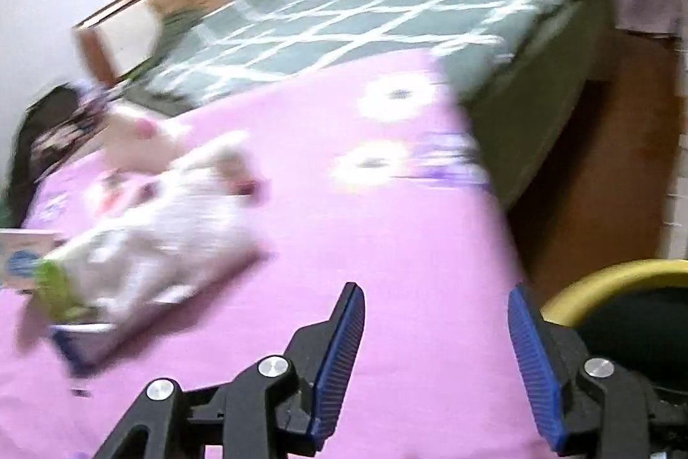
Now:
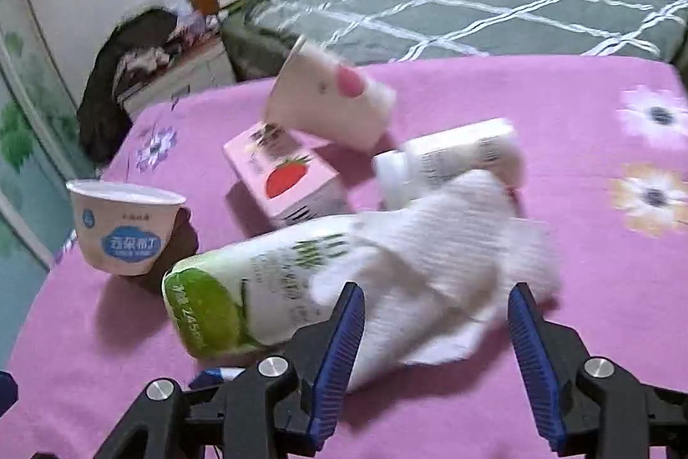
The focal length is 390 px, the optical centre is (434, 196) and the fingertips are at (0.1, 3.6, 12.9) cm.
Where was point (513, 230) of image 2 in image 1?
[225, 205]
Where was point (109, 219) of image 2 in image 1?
[10, 246]
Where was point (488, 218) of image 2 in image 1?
[205, 199]
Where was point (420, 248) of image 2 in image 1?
[157, 224]
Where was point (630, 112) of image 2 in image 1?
[370, 98]
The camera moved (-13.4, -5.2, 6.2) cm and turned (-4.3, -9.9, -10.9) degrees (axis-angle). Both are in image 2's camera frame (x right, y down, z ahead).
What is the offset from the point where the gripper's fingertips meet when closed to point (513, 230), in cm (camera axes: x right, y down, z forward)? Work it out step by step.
Match in image 1: (225, 205)
Lens distortion: too large to triangulate
Estimated depth ~ 19.0 cm
Right of the camera = (x - centre x) * depth / focal length = (513 - 434) * 19.0 / 390 = 3.8 cm
Down from the camera = (y - centre y) * depth / focal length = (230 - 196) * 19.0 / 390 = 1.7 cm
From the fingertips = (right, down, depth) - fingertips = (3.8, 1.7, 19.0) - (0.1, 3.6, 12.9) = (3.7, -1.9, 6.1) cm
Would the fingertips close on that exact spot? no
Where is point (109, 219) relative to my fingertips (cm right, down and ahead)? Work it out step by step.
Match in image 1: (10, 246)
Lens distortion: too large to triangulate
Estimated depth ~ 17.2 cm
Right of the camera ~ -19.4 cm
Down from the camera ~ 1.4 cm
From the fingertips = (right, down, depth) - fingertips = (-19.4, 1.4, 17.2) - (0.1, 3.6, 12.9) = (-19.5, -2.2, 4.3) cm
Would the fingertips close on that exact spot? no
